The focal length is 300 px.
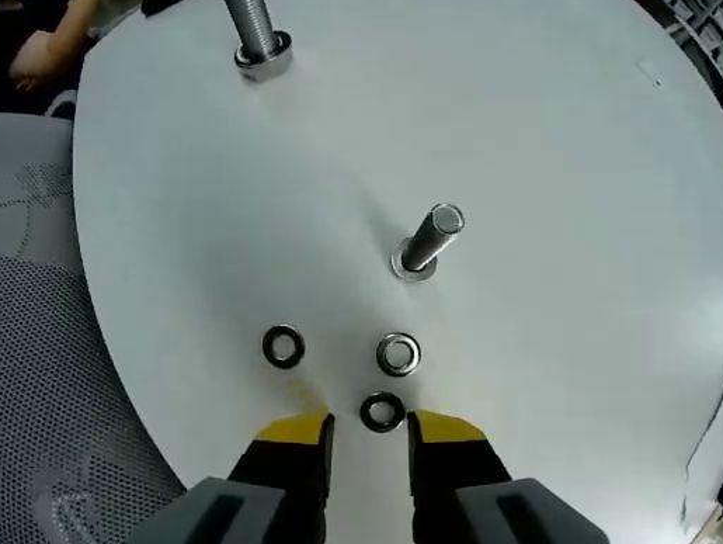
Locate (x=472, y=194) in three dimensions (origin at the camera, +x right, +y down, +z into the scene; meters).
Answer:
(0.058, -0.040, 0.142)

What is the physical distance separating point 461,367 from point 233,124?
180 millimetres

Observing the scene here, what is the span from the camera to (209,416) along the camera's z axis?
0.405ft

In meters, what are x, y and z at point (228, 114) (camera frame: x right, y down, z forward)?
(-0.079, -0.095, 0.146)

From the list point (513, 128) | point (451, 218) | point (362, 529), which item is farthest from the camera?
point (513, 128)

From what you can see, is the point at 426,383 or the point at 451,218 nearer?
the point at 451,218

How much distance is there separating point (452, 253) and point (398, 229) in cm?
2.9

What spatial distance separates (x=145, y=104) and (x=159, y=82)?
0.075ft

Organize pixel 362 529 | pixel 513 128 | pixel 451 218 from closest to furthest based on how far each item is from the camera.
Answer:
pixel 451 218
pixel 362 529
pixel 513 128

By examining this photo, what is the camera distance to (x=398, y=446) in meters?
0.12

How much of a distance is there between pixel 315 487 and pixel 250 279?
97 mm

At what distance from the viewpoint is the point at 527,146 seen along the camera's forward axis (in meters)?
0.15

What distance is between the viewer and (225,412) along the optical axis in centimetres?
12.4

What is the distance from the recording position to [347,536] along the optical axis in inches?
4.57

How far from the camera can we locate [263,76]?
0.476 feet

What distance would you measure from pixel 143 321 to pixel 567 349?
0.779ft

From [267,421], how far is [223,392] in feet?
0.09

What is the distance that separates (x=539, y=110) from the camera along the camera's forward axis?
0.504 feet

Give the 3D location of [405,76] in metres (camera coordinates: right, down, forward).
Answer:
(0.028, -0.121, 0.152)

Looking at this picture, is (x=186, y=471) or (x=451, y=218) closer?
(x=451, y=218)

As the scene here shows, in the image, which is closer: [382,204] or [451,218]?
[451,218]

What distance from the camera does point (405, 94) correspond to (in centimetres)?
15.0

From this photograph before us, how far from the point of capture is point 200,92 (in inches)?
5.84
